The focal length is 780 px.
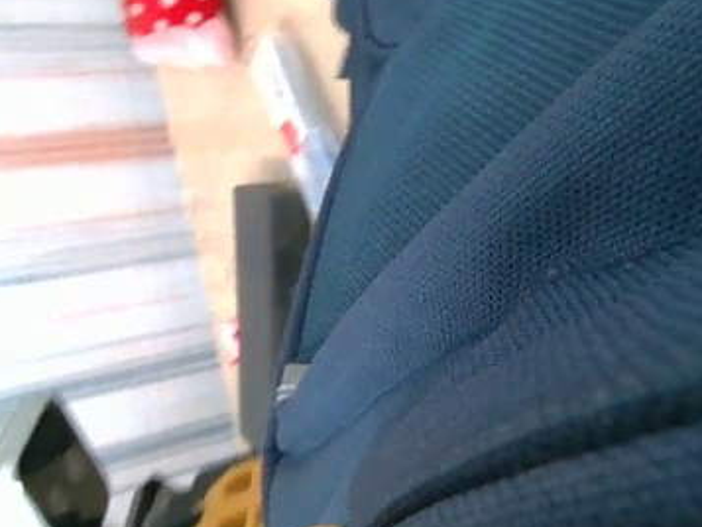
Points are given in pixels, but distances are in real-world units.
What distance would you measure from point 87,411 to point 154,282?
0.450ft

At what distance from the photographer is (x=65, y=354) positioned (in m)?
0.723

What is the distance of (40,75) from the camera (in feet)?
2.430

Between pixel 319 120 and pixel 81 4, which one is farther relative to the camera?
pixel 81 4

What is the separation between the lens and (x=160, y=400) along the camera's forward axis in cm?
75.9

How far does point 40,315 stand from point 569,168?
27.46 inches

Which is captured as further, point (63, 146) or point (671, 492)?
point (63, 146)

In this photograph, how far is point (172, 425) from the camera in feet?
2.497

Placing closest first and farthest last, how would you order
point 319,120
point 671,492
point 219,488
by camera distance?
1. point 671,492
2. point 219,488
3. point 319,120

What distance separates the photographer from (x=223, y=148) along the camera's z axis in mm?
634

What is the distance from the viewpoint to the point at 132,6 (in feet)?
1.805

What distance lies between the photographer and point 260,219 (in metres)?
0.523

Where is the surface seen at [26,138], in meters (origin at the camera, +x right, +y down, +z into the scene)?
(-0.298, -0.115, 0.729)

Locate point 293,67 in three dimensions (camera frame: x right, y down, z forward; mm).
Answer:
(-35, -122, 488)

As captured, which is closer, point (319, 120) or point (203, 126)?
point (319, 120)

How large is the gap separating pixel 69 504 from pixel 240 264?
0.333 metres

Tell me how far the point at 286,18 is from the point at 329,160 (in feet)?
0.370

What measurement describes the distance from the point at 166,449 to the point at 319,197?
0.393 m

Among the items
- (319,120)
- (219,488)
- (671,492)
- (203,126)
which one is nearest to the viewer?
(671,492)

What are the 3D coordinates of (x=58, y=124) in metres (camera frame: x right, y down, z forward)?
(-0.275, -0.130, 0.743)

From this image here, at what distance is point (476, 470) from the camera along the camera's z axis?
70 mm

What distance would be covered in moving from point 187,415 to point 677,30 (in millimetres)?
735

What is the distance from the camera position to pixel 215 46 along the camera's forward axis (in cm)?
55.9
